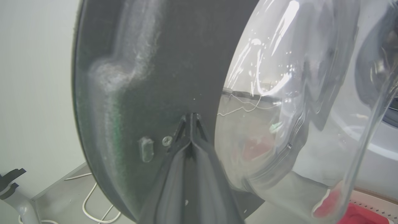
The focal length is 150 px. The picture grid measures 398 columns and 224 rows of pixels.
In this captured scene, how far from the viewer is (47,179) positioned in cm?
58.4

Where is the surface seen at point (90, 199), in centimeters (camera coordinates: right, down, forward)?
(-44.3, 37.7, 61.2)

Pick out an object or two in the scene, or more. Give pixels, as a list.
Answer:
- glass bowl (280, 108)
- white cable (84, 203)

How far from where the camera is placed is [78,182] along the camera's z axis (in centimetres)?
68.5

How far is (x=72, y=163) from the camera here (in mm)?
648

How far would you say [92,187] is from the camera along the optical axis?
65.8 cm

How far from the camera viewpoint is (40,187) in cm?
57.5

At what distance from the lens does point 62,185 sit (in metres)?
0.667

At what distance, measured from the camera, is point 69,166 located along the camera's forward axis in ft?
2.102

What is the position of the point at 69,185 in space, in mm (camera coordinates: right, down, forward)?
(-585, 352, 671)

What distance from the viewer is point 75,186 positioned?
0.667 meters
